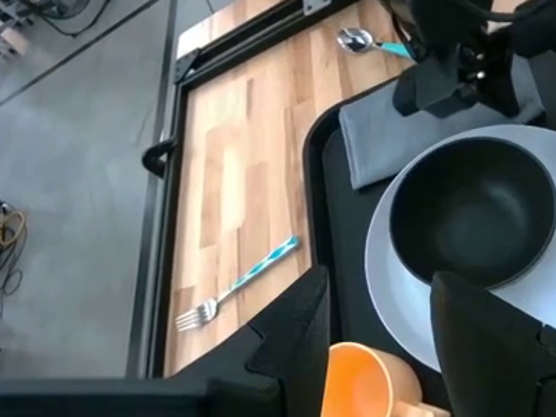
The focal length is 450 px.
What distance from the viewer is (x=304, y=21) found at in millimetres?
735

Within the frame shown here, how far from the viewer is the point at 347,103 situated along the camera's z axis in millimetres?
611

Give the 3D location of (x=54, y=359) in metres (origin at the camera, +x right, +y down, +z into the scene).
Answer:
(-1.051, 0.721, 2.290)

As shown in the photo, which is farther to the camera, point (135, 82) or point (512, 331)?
point (135, 82)

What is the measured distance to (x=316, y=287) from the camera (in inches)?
3.62

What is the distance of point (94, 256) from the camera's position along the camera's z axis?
2450 mm

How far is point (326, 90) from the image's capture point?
66.6cm

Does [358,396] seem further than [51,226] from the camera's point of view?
No

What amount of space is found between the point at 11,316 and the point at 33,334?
0.277 meters

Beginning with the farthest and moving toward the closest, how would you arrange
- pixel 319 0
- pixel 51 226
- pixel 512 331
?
pixel 51 226
pixel 319 0
pixel 512 331

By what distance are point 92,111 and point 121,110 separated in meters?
0.316

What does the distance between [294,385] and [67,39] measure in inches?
173.46

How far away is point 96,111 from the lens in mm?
3091

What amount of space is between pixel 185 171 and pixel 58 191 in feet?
8.017

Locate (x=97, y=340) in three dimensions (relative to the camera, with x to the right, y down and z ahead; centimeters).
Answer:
(-81.3, 60.3, 217.6)

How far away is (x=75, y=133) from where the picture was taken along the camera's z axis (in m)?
3.128

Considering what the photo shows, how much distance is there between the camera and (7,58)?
442.2cm

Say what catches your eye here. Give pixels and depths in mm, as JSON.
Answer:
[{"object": "teal-handled spoon", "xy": [369, 45], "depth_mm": 638}]
